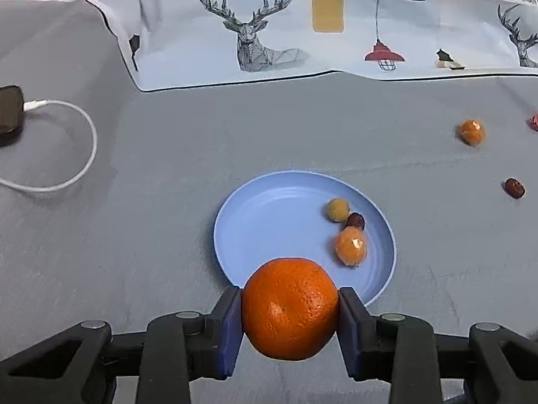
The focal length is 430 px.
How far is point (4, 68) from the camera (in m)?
0.372
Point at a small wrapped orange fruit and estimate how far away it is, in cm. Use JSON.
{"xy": [350, 248], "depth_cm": 45.6}
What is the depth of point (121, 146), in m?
0.516
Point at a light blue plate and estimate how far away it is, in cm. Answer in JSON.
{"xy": [259, 235], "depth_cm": 47.8}
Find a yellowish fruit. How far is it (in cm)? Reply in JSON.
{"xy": [337, 210], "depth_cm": 50.0}
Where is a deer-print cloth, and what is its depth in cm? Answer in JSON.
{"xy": [364, 25], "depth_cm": 78.1}
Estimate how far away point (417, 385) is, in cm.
7.1
